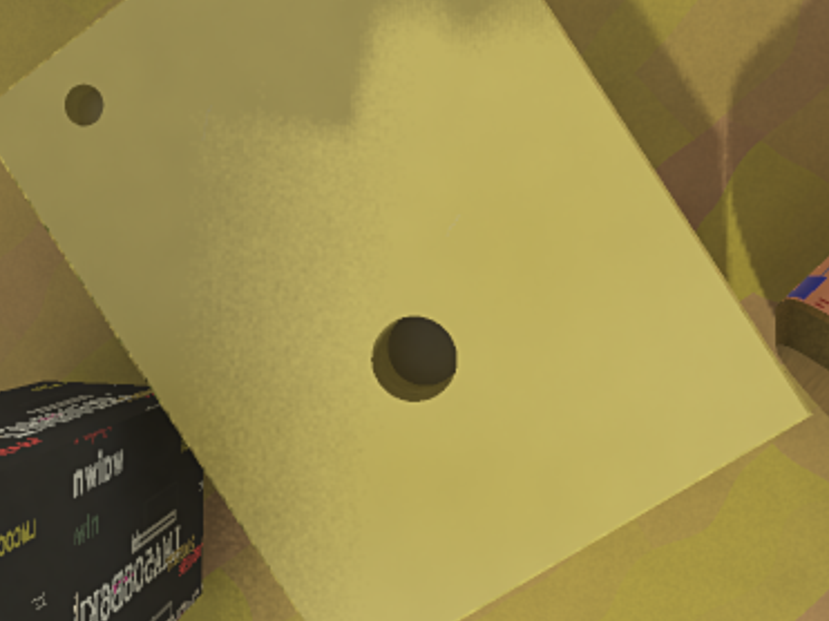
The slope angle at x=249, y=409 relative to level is 0 deg.
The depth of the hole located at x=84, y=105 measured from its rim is 0.005 m.
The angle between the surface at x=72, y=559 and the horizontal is 90 deg.
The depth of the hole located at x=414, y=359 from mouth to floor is 0.020 m.
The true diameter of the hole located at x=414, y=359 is 0.011 m.
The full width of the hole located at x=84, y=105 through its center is 0.005 m.
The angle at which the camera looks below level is 85 deg.
